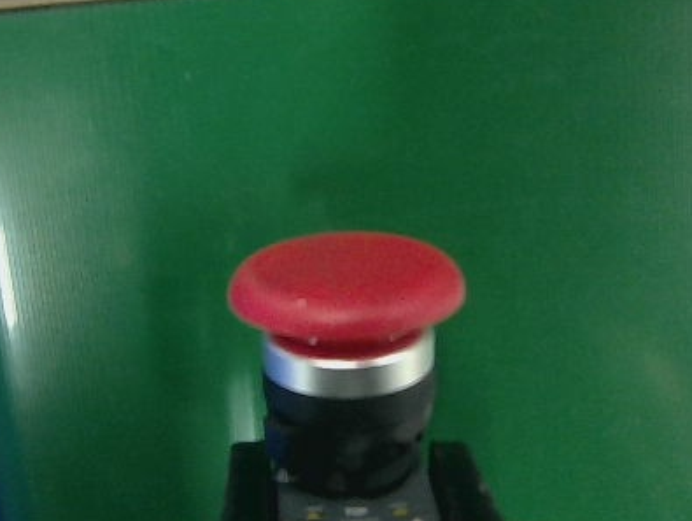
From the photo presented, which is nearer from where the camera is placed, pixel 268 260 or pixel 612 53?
pixel 268 260

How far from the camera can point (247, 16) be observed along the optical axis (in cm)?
17.1

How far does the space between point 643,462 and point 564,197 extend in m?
0.07

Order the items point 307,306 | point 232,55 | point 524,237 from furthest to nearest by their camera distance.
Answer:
1. point 524,237
2. point 232,55
3. point 307,306

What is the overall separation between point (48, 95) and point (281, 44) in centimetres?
5.1

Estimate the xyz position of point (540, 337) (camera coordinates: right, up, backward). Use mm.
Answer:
(46, -18, -198)

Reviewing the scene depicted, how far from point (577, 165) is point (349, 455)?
9.8cm

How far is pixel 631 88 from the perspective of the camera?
0.633ft

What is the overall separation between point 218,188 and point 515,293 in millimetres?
74

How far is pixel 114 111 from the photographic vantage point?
17.0 cm

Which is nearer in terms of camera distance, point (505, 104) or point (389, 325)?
point (389, 325)

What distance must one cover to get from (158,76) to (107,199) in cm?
2.9

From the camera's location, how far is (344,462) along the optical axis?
13.0cm

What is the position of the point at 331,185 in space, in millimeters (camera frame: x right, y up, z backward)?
(-3, 17, -182)

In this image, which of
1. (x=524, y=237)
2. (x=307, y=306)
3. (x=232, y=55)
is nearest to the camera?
(x=307, y=306)

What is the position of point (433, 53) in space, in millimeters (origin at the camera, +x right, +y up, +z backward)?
(20, 46, -181)

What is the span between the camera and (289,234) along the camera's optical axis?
18.2 cm

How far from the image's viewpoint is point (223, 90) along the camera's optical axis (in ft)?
0.57

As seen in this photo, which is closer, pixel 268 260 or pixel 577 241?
pixel 268 260

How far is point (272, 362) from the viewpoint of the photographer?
0.13 meters

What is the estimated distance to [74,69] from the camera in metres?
0.17

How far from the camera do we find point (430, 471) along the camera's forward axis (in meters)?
0.15

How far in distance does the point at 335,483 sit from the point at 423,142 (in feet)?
0.27
